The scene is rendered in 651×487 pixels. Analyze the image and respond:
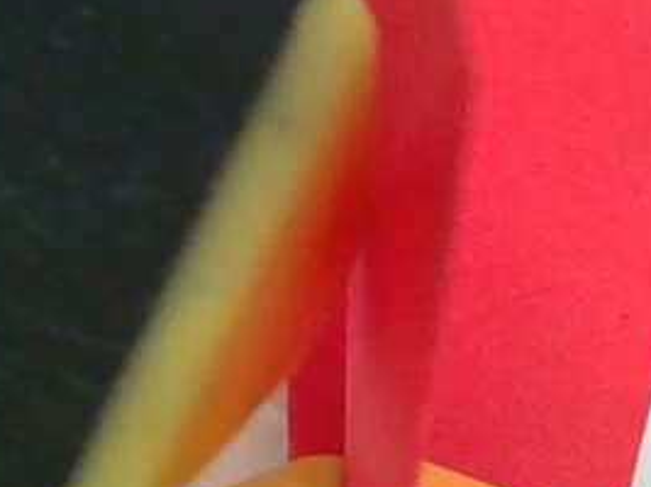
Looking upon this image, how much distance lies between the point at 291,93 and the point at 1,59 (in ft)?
0.049

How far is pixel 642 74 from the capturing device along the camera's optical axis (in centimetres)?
12.6

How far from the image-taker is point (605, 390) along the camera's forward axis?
0.118 m

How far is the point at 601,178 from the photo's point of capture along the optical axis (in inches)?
4.84

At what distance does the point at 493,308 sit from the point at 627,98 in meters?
0.034

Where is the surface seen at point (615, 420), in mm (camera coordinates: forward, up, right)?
(117, -21, 35)

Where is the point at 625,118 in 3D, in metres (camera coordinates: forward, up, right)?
(0.125, 0.017, 0.040)

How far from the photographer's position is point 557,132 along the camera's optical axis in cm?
12.3

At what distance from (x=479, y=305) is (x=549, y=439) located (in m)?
0.018

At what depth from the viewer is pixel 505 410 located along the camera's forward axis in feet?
0.383

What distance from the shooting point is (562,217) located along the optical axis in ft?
0.399

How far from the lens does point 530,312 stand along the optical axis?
0.119m

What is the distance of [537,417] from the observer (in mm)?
117

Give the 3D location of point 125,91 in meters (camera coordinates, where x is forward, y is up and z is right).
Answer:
(0.039, 0.006, -0.008)

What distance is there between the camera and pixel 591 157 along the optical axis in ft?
0.404
